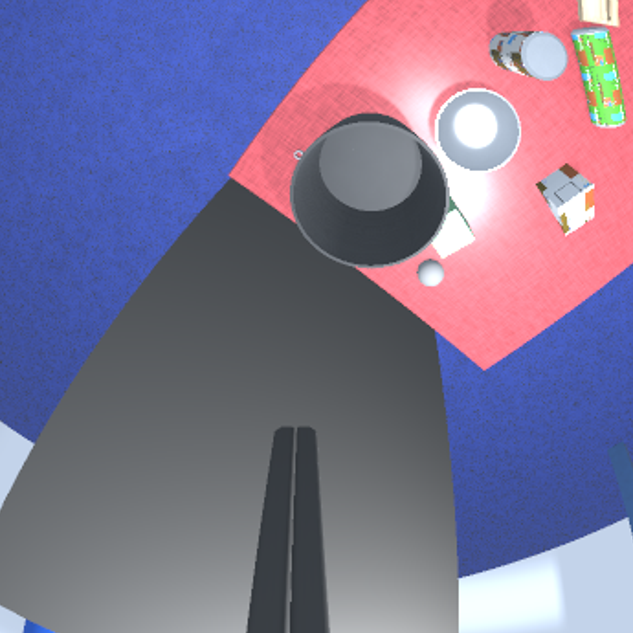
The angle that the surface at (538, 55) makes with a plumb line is 90°.
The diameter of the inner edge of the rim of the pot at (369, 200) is 16.8 cm.
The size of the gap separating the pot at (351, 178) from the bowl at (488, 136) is 1.8 cm.
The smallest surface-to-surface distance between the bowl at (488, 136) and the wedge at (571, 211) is 7.1 cm.
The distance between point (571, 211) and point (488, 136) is 15.4 cm.
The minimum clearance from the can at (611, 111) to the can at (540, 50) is 6.2 cm.
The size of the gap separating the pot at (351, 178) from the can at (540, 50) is 13.6 cm.
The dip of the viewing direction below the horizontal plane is 51°.
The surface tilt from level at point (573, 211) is 39°.
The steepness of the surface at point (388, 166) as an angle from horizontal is 0°.
